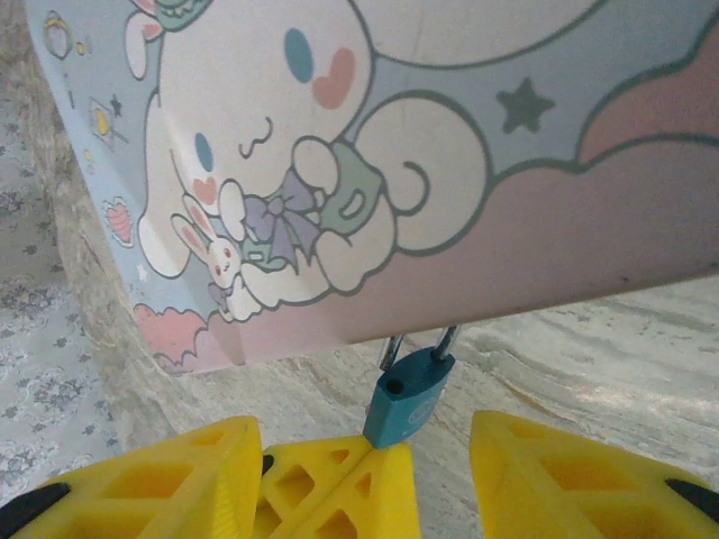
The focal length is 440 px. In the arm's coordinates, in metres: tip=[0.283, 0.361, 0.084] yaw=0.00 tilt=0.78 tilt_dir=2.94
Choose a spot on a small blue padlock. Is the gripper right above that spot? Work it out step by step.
Small blue padlock: pixel (408, 390)
Spot straight below the gripper: (435, 387)
Error right in the picture ≈ -0.005 m
Error up in the picture ≈ -0.001 m
Picture right, in the arm's axes = (cos(yaw), sin(yaw)) = (cos(0.00), sin(0.00)) = (1.000, 0.000)
Picture up, in the arm's axes = (-sin(yaw), cos(yaw)) = (0.000, 1.000)
Move = error right · picture right + error up · picture up = -0.005 · (1.000, 0.000) + (-0.001) · (0.000, 1.000) = (-0.005, -0.001) m
Goal = tip + move = (0.283, 0.361) + (-0.005, -0.001) = (0.278, 0.360) m
Distance to move = √((-0.005)² + (-0.001)²) = 0.005 m
Lined up (within 0.02 m)? 0.005 < 0.02, so yes
